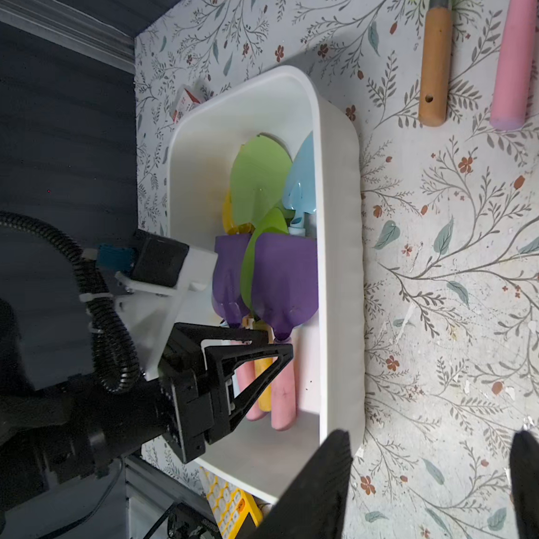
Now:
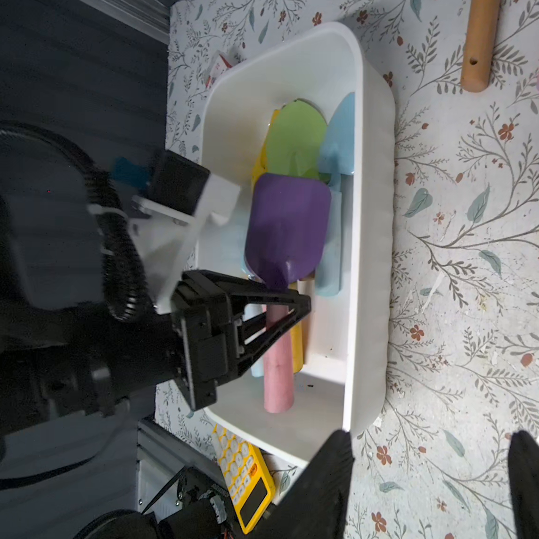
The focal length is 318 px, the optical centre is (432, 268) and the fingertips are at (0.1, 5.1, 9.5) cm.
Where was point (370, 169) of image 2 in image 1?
[333, 209]
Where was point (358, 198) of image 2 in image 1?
[322, 239]
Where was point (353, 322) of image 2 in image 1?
[325, 358]
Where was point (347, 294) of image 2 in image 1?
[318, 330]
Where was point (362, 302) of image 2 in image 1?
[332, 338]
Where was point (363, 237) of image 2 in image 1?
[329, 276]
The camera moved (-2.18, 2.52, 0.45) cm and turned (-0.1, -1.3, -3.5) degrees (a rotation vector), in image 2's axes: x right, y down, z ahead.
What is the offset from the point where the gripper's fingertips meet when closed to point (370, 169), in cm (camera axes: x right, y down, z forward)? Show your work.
In image 1: (333, 209)
Lens distortion: small
Without the rotation = (333, 209) rotated by (0.1, 1.3, 3.5) degrees = (345, 203)
Parallax in y = 203 - 169 = 34 px
Pixels from centre = 203 - 268 = -65 px
Depth = (focal length * move down - pixels from centre * move ahead) / parallax = (318 * 2.52 - (-65) * 0.45) / 34 = (801.36 - (-29.25)) / 34 = 830.61 / 34 = 24.4 cm
Right of the camera: about -4.8 cm
Down from the camera: about -7.1 cm
Offset = (right, down, depth) - fingertips = (-4.8, -7.1, 24.4) - (0.1, 5.1, 9.5) = (-4.9, -12.2, 14.9) cm
Would closing now pinch that exact spot? no
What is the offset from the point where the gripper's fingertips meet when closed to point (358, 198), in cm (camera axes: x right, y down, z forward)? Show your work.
In image 1: (322, 239)
Lens distortion: small
Without the rotation = (322, 239) rotated by (0.1, 1.3, 3.5) degrees = (332, 232)
Parallax in y = 232 - 198 = 34 px
Pixels from centre = 232 - 268 = -36 px
Depth = (focal length * move down - pixels from centre * move ahead) / parallax = (318 * 2.52 - (-36) * 0.45) / 34 = (801.36 - (-16.2)) / 34 = 817.56 / 34 = 24.0 cm
Right of the camera: about -5.6 cm
Down from the camera: about -5.0 cm
Offset = (right, down, depth) - fingertips = (-5.6, -5.0, 24.0) - (0.1, 5.1, 9.5) = (-5.7, -10.1, 14.5) cm
Would closing now pinch that exact spot? no
